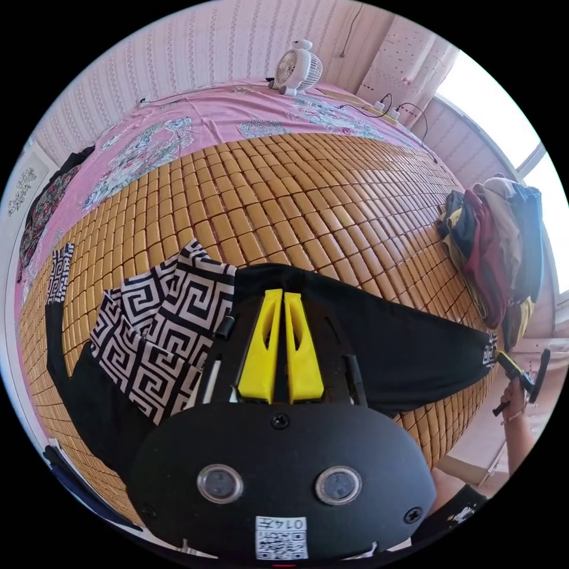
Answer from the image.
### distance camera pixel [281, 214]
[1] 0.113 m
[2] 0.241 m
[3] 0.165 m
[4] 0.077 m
2

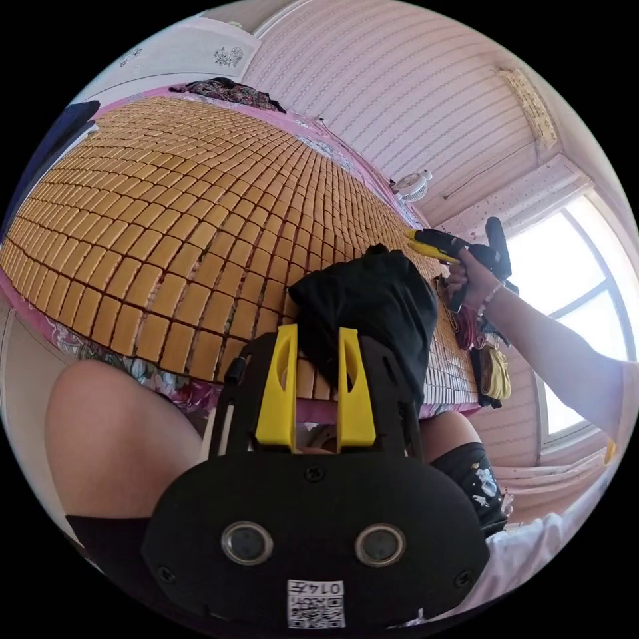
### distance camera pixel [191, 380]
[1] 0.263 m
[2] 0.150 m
2

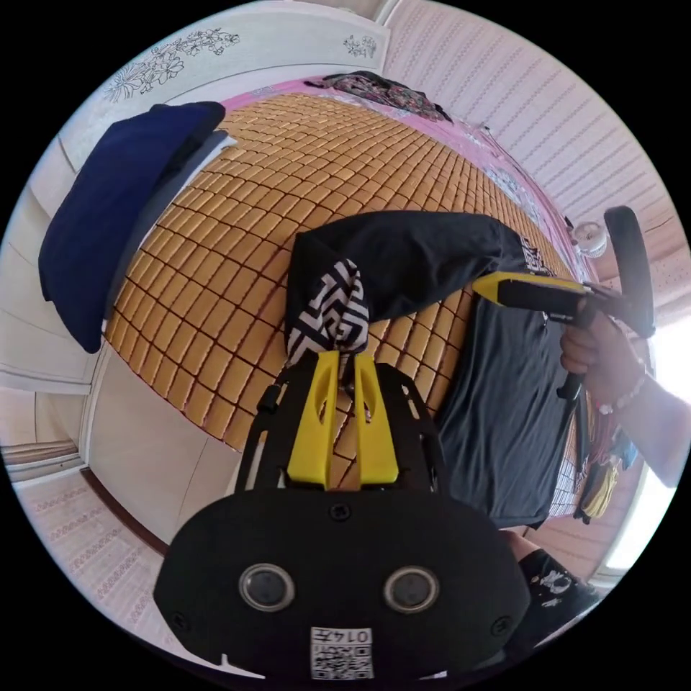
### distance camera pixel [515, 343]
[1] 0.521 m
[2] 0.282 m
2

